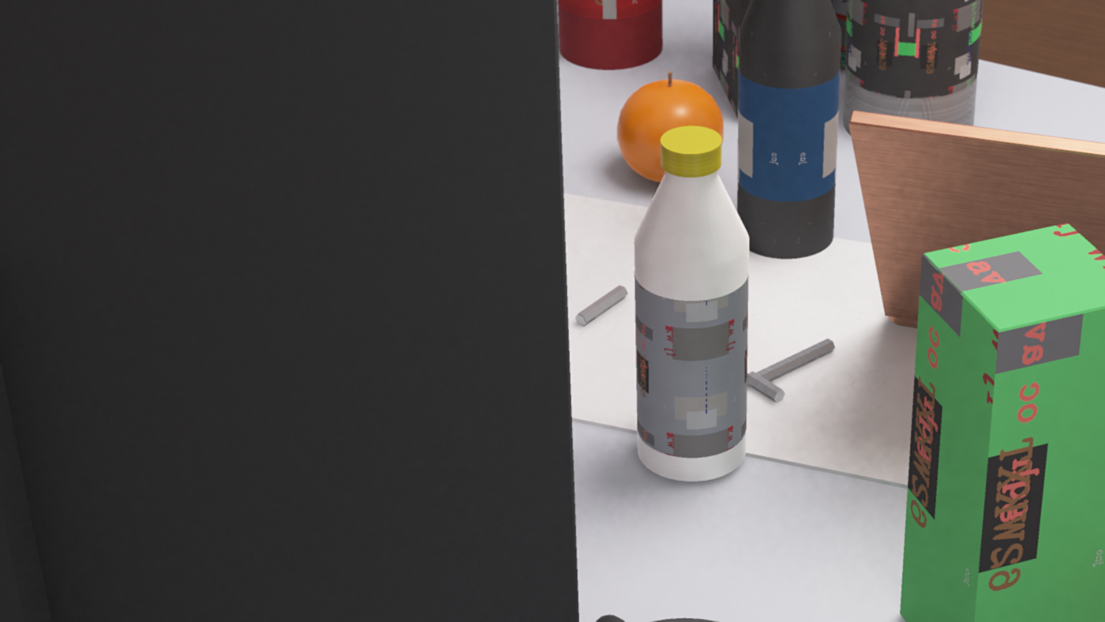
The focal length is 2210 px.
(1) Which object, point x=432, y=389 or the bottle seen at x=691, y=316, has more distance to the camera?
Solution: the bottle seen at x=691, y=316
(2) Which object, point x=1091, y=590 or the hex key seen at x=786, y=367, has more distance to the camera?
Solution: the hex key seen at x=786, y=367
(3) Which object, point x=880, y=339 or point x=95, y=241, has more distance to the camera?
Solution: point x=880, y=339
(4) Tell which is farther away: point x=863, y=245 or point x=906, y=442.
Solution: point x=863, y=245
(5) What's the depth of point x=891, y=331 in this frame? A rough figure will do.
Solution: about 127 cm
